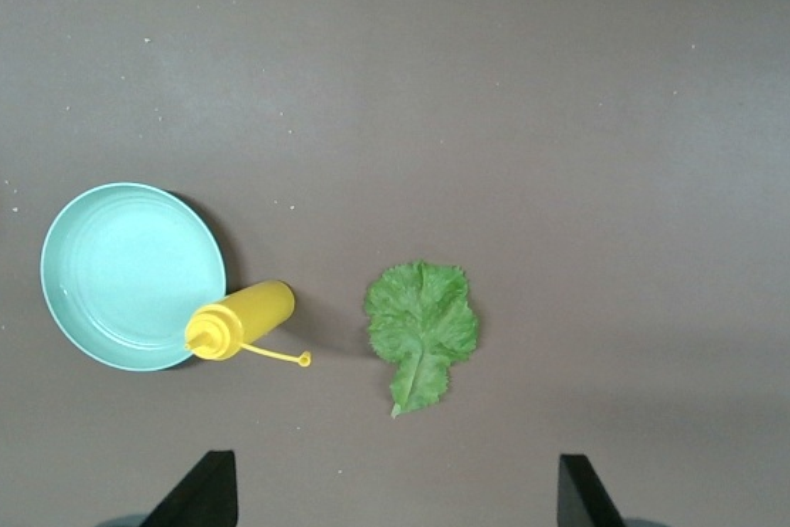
Suppose a straight sweep across the picture passes the yellow squeeze bottle located at (225, 327) and then the green lettuce leaf. Does it end on the left or right side?
a: left
b: right
b
If this photo were flipped horizontally, would the yellow squeeze bottle located at (225, 327) appear on the left or right side of the gripper?
a: right
b: left
a
